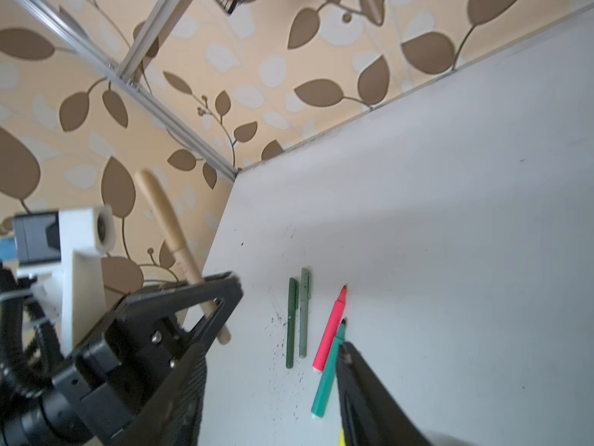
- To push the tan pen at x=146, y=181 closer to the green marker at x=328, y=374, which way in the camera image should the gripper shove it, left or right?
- Right.
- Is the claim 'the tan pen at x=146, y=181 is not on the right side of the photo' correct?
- Yes.
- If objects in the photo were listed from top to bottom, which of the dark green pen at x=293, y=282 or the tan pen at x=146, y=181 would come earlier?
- The tan pen.
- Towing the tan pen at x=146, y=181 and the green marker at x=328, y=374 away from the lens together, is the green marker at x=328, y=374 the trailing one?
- No.
